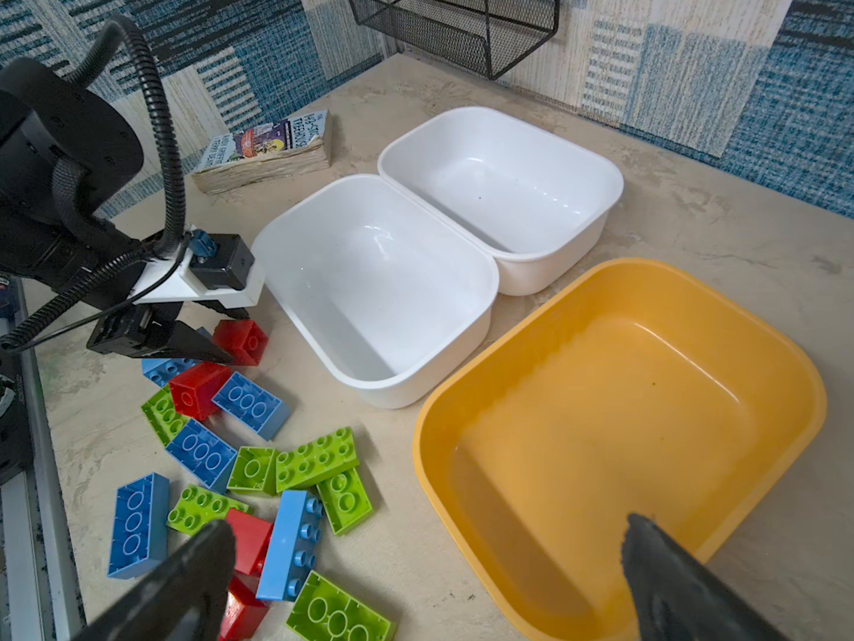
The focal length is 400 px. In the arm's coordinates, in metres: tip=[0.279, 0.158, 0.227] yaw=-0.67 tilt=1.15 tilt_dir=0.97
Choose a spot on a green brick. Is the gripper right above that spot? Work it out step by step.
Green brick: pixel (326, 456)
Where the gripper would land: (471, 621)
Gap right in the picture ≈ -0.104 m
Gap up in the picture ≈ 0.099 m
Picture right, in the arm's axes = (cos(yaw), sin(yaw)) = (cos(-0.67), sin(-0.67)) = (0.784, -0.621)
Picture up, in the arm's axes = (-sin(yaw), cos(yaw)) = (0.621, 0.784)
Move = gap right × picture right + gap up × picture up = -0.104 × (0.784, -0.621) + 0.099 × (0.621, 0.784) = (-0.020, 0.142) m
Target = tip + move = (0.279, 0.158) + (-0.020, 0.142) = (0.259, 0.300) m
Distance to move = √((-0.020)² + 0.142²) = 0.143 m
Lined up (within 0.02 m)? 0.143 ≥ 0.02, so no
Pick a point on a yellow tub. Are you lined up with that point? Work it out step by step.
Yellow tub: pixel (645, 402)
Where the gripper would land: (471, 621)
Gap right in the picture ≈ 0.148 m
Gap up in the picture ≈ 0.129 m
Picture right, in the arm's axes = (cos(yaw), sin(yaw)) = (cos(-0.67), sin(-0.67)) = (0.784, -0.621)
Picture up, in the arm's axes = (-sin(yaw), cos(yaw)) = (0.621, 0.784)
Move = gap right × picture right + gap up × picture up = 0.148 × (0.784, -0.621) + 0.129 × (0.621, 0.784) = (0.196, 0.009) m
Target = tip + move = (0.279, 0.158) + (0.196, 0.009) = (0.475, 0.167) m
Distance to move = √(0.196² + 0.009²) = 0.196 m
Lined up (within 0.02 m)? 0.196 ≥ 0.02, so no
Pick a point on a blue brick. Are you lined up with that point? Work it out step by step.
Blue brick: pixel (141, 498)
Where the gripper would land: (471, 621)
Gap right in the picture ≈ -0.264 m
Gap up in the picture ≈ 0.080 m
Picture right, in the arm's axes = (cos(yaw), sin(yaw)) = (cos(-0.67), sin(-0.67)) = (0.784, -0.621)
Picture up, in the arm's axes = (-sin(yaw), cos(yaw)) = (0.621, 0.784)
Move = gap right × picture right + gap up × picture up = -0.264 × (0.784, -0.621) + 0.080 × (0.621, 0.784) = (-0.157, 0.227) m
Target = tip + move = (0.279, 0.158) + (-0.157, 0.227) = (0.122, 0.385) m
Distance to move = √((-0.157)² + 0.227²) = 0.276 m
Lined up (within 0.02 m)? 0.276 ≥ 0.02, so no
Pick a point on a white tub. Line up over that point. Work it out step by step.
White tub: pixel (382, 284)
Where the gripper would land: (471, 621)
Gap right in the picture ≈ -0.075 m
Gap up in the picture ≈ 0.278 m
Picture right, in the arm's axes = (cos(yaw), sin(yaw)) = (cos(-0.67), sin(-0.67)) = (0.784, -0.621)
Picture up, in the arm's axes = (-sin(yaw), cos(yaw)) = (0.621, 0.784)
Move = gap right × picture right + gap up × picture up = -0.075 × (0.784, -0.621) + 0.278 × (0.621, 0.784) = (0.114, 0.265) m
Target = tip + move = (0.279, 0.158) + (0.114, 0.265) = (0.393, 0.423) m
Distance to move = √(0.114² + 0.265²) = 0.288 m
Lined up before the move (within 0.02 m)? 0.288 ≥ 0.02, so no
